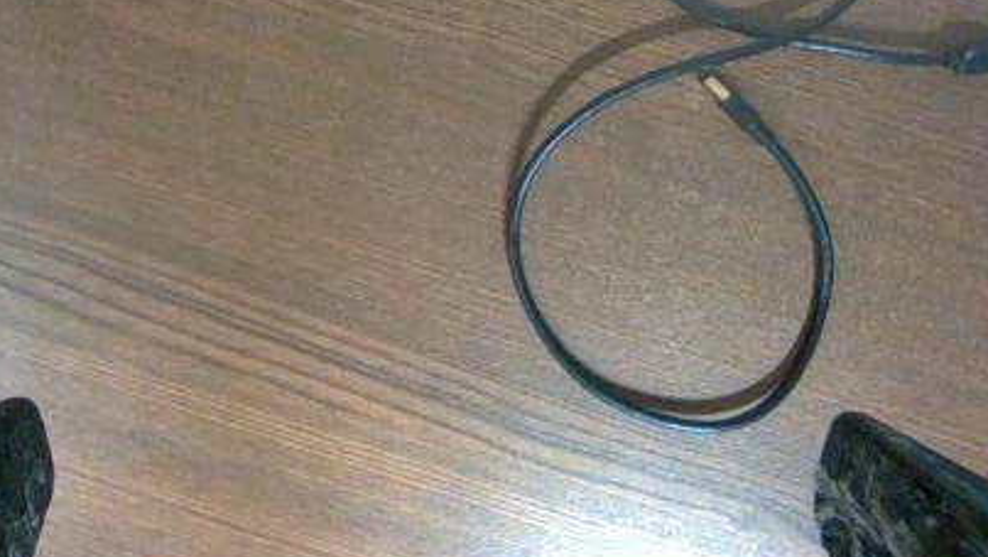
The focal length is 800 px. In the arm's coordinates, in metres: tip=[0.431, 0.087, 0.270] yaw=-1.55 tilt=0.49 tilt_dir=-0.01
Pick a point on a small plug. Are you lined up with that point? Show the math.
Small plug: pixel (972, 60)
Spot straight below the gripper: (432, 277)
Error right in the picture ≈ 0.249 m
Error up in the picture ≈ 0.102 m
Picture right, in the arm's axes = (cos(yaw), sin(yaw)) = (cos(-1.55), sin(-1.55)) = (0.021, -1.000)
Picture up, in the arm's axes = (-sin(yaw), cos(yaw)) = (1.000, 0.021)
Move = error right · picture right + error up · picture up = 0.249 · (0.021, -1.000) + 0.102 · (1.000, 0.021) = (0.107, -0.247) m
Target = tip + move = (0.431, 0.087) + (0.107, -0.247) = (0.538, -0.160) m
Distance to move = √(0.107² + (-0.247)²) = 0.269 m
Lined up (within 0.02 m)? 0.269 ≥ 0.02, so no
